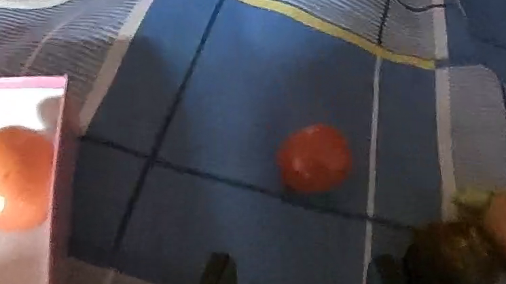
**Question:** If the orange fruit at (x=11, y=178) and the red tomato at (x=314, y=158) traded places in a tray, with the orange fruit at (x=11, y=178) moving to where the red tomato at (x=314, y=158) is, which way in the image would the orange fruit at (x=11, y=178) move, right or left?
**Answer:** right

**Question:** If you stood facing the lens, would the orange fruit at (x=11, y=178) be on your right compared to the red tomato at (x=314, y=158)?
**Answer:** yes

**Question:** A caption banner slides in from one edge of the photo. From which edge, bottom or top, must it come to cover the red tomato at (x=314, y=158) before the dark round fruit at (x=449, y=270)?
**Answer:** top

